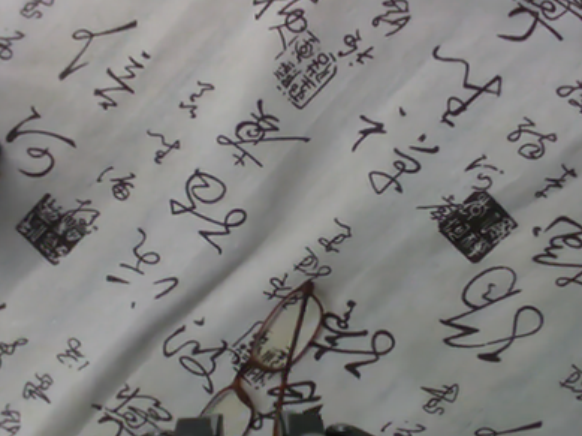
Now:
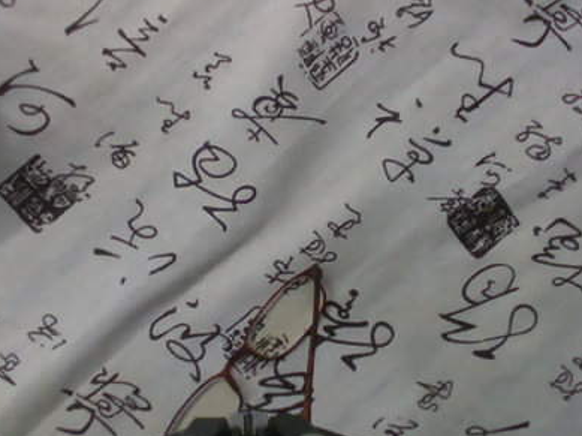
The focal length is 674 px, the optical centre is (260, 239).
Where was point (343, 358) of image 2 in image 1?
[346, 366]
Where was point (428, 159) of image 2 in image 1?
[415, 168]
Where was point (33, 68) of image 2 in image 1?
[35, 114]
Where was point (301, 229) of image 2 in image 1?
[295, 246]
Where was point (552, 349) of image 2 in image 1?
[562, 350]
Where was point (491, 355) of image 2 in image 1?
[497, 358]
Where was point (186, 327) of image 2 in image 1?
[195, 343]
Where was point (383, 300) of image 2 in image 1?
[381, 309]
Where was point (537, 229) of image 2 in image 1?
[537, 230]
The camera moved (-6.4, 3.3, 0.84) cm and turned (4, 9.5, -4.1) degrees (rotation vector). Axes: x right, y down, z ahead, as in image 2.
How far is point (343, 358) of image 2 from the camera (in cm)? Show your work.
Match in image 1: (346, 366)
Lens distortion: small
Without the rotation = (346, 366) rotated by (-4, -9.5, 4.1) degrees = (223, 416)
Parallax in x = 223 - 343 = -120 px
Pixels from centre = 223 - 260 = -37 px
Depth = (focal length * move right - pixels from centre * move ahead) / parallax = (674 * (-6.4) - (-37) * 0.84) / (-120) = (-4313.6 - (-31.08)) / (-120) = -4282.52 / (-120) = 35.7 cm
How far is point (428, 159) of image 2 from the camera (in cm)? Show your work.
Match in image 1: (415, 168)
Lens distortion: small
Without the rotation = (415, 168) rotated by (-4, -9.5, 4.1) degrees = (303, 223)
Parallax in x = 303 - 428 = -125 px
Pixels from centre = 303 - 260 = 43 px
Depth = (focal length * move right - pixels from centre * move ahead) / parallax = (674 * (-6.4) - 43 * 0.84) / (-125) = (-4313.6 - 36.12) / (-125) = -4349.72 / (-125) = 34.8 cm
